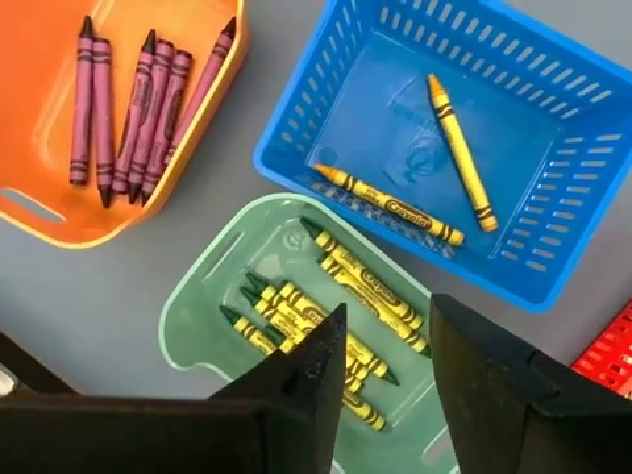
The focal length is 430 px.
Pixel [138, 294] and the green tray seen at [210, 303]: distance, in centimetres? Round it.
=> 5 centimetres
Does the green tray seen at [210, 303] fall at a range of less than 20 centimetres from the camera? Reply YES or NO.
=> NO
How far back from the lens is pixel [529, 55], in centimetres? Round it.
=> 19 centimetres
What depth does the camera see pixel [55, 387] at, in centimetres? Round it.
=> 26 centimetres
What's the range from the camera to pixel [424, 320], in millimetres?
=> 241 millimetres
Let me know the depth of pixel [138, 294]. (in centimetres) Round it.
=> 26 centimetres
